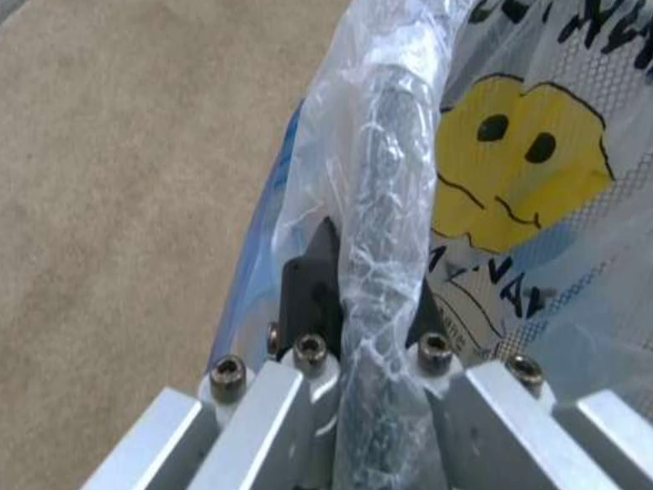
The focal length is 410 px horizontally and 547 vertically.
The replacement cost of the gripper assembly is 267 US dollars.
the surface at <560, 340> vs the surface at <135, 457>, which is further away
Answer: surface at <560, 340>
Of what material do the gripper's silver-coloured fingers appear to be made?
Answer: Metal, possibly aluminium
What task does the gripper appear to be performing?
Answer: Grasping a plastic bag
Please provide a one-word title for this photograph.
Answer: Grip
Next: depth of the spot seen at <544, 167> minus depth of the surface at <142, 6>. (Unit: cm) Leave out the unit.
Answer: -48.9
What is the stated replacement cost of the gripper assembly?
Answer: The stated replacement cost is 267 US dollars.
